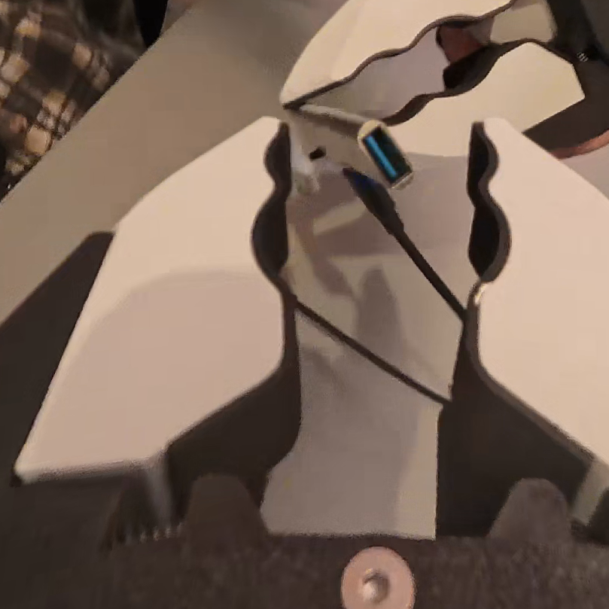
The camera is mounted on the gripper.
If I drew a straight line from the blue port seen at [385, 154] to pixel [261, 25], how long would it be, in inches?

12in.

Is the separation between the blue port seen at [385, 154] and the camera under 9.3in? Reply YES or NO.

YES.

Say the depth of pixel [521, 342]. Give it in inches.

3in.

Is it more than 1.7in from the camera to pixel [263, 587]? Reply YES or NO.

YES.

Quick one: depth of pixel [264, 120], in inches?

5in.

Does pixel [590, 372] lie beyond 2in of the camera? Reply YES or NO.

YES.

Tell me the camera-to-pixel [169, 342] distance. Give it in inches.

3in.

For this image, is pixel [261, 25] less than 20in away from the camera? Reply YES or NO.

YES.

